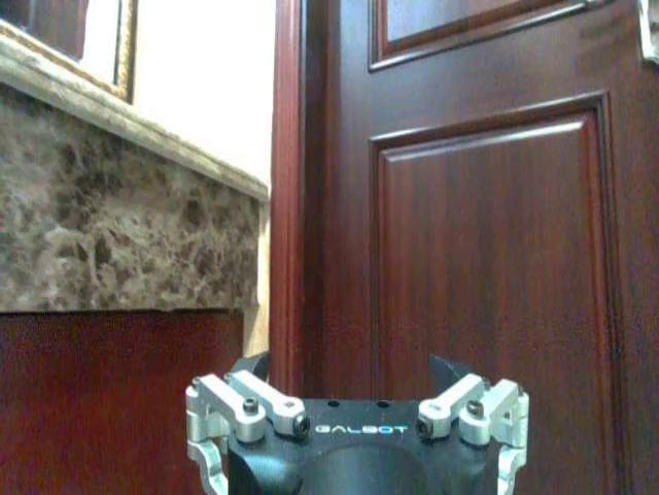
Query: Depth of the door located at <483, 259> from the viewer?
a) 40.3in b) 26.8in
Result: b
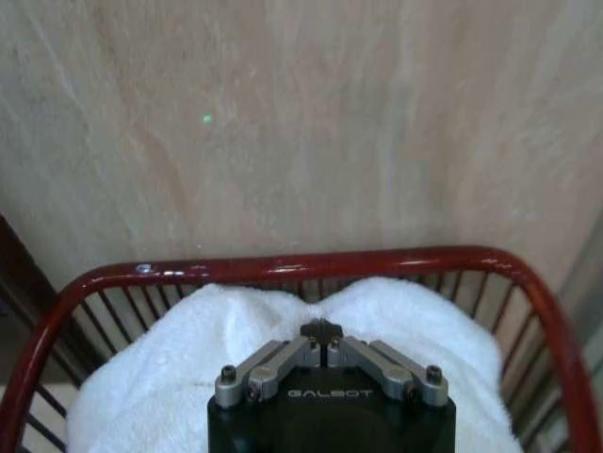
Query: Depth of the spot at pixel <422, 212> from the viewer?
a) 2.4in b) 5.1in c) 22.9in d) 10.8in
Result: d
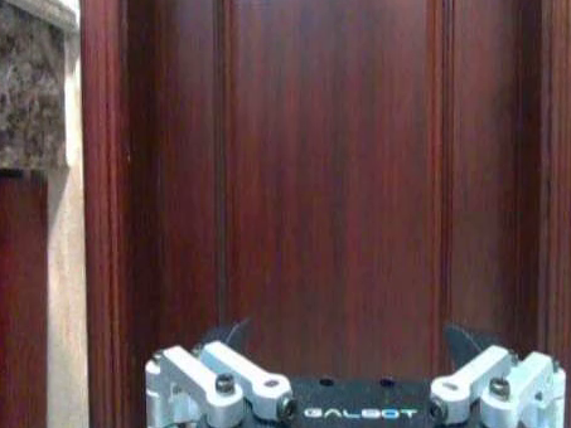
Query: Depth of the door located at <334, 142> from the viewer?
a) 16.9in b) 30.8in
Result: b
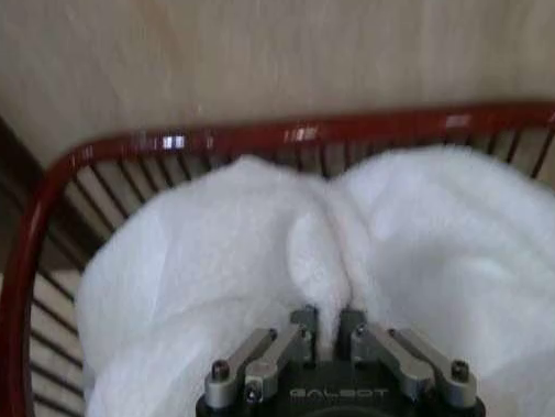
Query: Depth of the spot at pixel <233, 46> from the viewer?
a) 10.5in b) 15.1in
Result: a
